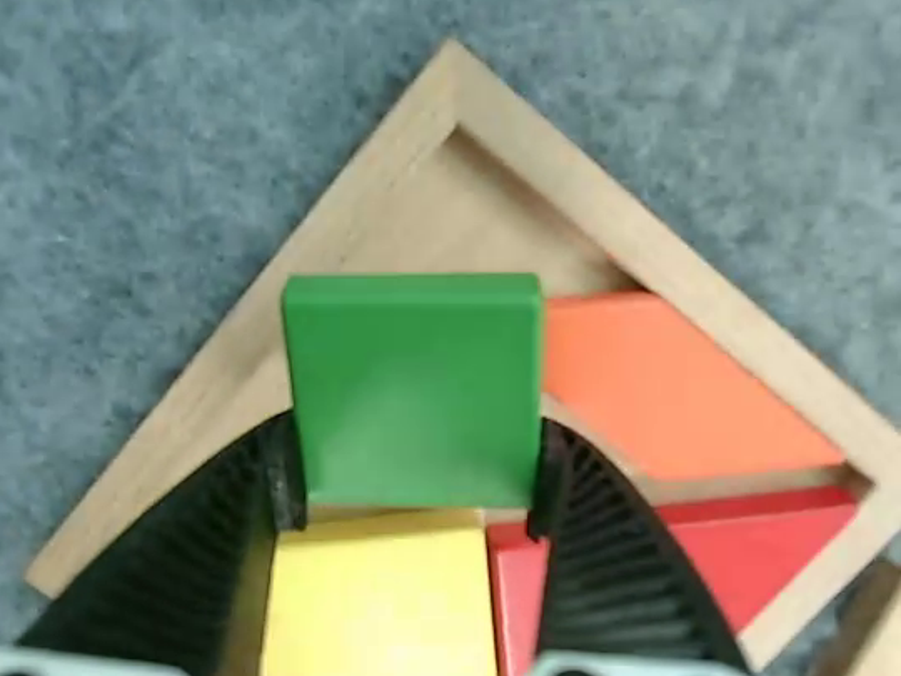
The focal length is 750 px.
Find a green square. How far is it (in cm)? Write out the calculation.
Position in the image: (412, 383)
Endpoints: (291, 391), (541, 391)
Apparent size = 541 - 291 = 250 px
Real size ≈ 3.6 cm
Distance = focal length * real size / apparent size = 750 * 3.6 / 250 = 10.8 cm
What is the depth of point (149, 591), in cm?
8.5
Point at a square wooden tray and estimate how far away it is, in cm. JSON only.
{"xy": [336, 232], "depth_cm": 12.5}
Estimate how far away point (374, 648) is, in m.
0.139
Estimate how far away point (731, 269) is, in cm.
13.9
